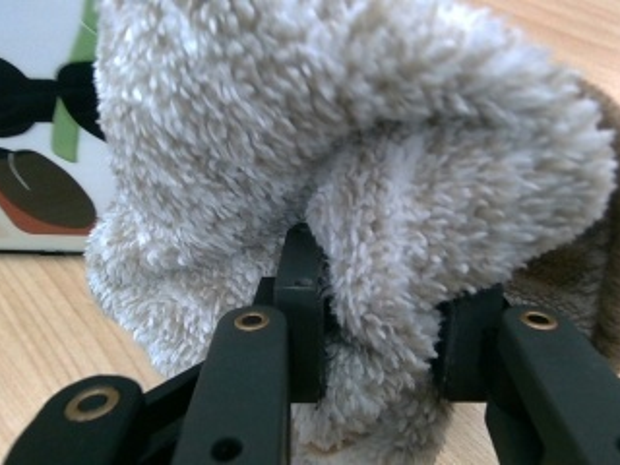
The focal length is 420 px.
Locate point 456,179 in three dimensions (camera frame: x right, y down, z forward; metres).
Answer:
(0.024, -0.009, 0.069)

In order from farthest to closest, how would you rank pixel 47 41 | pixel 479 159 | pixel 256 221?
pixel 47 41
pixel 256 221
pixel 479 159

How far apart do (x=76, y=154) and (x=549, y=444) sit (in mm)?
170

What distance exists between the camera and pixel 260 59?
72 mm

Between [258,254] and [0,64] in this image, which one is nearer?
[258,254]

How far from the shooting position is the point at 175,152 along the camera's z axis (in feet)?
0.28

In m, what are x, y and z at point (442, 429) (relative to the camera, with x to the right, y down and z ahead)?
(0.028, 0.041, 0.087)

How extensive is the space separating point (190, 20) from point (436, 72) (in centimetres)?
4.3

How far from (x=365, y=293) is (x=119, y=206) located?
0.219 feet

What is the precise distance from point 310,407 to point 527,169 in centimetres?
6.2

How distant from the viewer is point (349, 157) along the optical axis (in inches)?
3.09

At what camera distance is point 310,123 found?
75 millimetres

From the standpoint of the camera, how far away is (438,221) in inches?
2.77

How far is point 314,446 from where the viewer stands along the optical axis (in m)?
0.09

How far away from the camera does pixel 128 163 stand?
9.2cm

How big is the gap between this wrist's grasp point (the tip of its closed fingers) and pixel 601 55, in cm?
18.3

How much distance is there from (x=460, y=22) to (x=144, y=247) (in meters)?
0.08

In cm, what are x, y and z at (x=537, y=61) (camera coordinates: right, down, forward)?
(3.6, -2.7, 6.3)

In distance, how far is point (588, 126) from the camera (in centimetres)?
6.3

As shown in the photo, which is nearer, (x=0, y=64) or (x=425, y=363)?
(x=425, y=363)

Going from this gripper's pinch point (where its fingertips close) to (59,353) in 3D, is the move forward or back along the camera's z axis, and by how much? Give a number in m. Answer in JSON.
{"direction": "forward", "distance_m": 0.076}

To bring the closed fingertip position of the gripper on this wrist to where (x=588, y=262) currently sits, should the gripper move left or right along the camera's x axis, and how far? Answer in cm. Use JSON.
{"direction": "right", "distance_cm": 4.2}

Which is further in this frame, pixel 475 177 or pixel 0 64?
pixel 0 64

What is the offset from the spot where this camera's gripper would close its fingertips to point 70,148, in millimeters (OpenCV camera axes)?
(-103, -37, 48)

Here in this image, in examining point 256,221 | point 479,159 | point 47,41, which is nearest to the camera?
point 479,159

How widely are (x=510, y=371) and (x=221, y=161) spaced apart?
0.06 m

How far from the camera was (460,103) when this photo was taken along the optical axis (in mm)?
65
